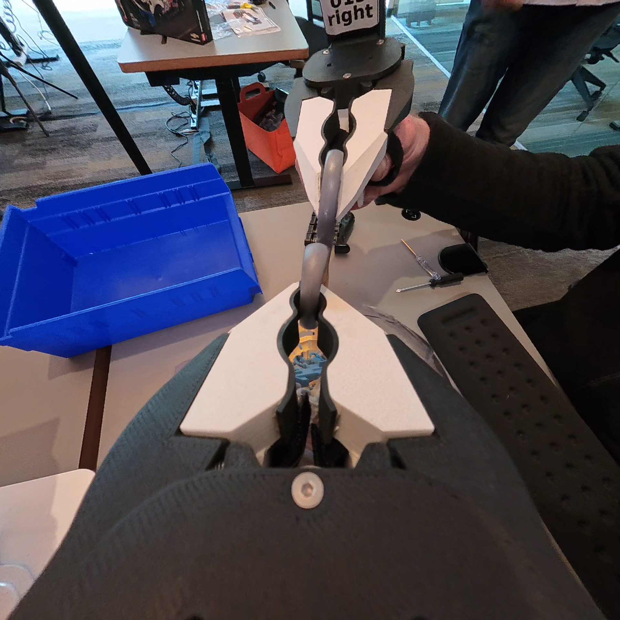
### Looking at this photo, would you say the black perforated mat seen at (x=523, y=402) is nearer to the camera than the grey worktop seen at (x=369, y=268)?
yes

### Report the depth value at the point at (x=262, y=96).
about 166.5 cm

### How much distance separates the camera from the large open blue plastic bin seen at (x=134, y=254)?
about 44.1 cm

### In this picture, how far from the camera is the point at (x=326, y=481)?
about 5.1 cm

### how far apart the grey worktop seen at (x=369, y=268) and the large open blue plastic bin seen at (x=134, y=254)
about 39.6 cm

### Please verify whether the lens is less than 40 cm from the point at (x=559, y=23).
no

